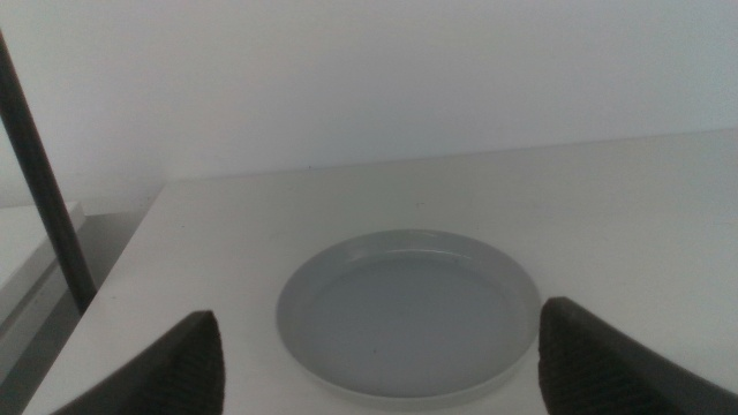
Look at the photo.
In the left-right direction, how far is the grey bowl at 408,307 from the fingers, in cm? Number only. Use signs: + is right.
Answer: 2.6
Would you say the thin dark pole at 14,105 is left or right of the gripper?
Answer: left
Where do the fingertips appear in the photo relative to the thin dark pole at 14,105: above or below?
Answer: Below.
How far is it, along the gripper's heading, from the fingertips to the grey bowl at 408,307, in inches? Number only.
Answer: 9.3
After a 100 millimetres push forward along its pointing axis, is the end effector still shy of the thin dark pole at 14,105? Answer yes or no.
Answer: Yes.
